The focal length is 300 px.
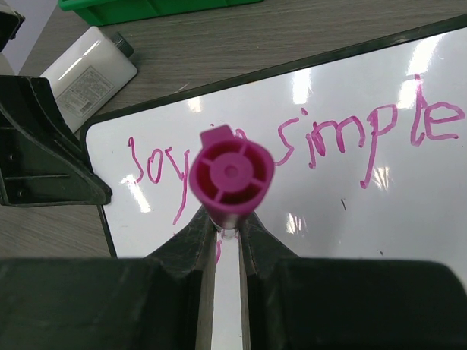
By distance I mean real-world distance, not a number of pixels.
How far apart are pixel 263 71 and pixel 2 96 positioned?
0.190 metres

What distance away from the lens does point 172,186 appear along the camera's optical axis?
0.690ft

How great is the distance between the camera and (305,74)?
162 mm

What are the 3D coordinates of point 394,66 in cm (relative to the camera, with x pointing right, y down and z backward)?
(8.0, -5.4, -14.7)

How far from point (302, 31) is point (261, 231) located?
12.66 inches

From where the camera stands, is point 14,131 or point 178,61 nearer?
point 14,131

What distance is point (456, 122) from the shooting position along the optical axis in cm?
14.3

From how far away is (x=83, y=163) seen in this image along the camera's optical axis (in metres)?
0.235

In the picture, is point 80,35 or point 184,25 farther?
point 80,35

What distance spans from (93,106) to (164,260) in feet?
1.393

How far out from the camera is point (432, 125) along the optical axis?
5.79 inches

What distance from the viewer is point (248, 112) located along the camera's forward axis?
0.586 feet

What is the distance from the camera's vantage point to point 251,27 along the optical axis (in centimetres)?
38.6

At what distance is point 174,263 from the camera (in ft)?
0.246

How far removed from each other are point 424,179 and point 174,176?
0.495 ft

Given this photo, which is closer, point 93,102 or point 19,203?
point 19,203

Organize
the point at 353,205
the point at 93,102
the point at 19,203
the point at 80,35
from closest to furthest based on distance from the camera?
the point at 353,205, the point at 19,203, the point at 93,102, the point at 80,35

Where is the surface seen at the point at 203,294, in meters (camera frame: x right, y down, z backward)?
(-0.007, 0.028, -0.068)

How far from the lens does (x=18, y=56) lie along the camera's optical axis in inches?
24.10

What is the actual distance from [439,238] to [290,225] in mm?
80

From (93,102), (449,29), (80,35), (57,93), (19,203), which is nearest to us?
(449,29)

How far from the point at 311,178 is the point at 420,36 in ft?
0.287

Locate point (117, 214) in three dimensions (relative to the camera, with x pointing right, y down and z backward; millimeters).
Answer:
(-93, 32, -236)
